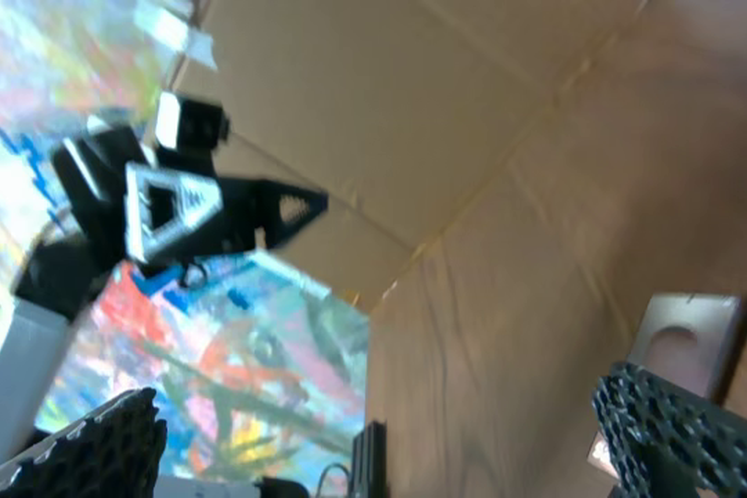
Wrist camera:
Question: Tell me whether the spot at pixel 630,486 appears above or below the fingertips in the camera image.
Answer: below

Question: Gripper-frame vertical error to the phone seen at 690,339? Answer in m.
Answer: 0.144 down

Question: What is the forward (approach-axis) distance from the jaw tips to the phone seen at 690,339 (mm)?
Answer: 223

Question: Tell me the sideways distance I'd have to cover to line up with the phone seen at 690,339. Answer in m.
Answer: 0.262 to the right

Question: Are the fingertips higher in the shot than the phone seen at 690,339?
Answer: no

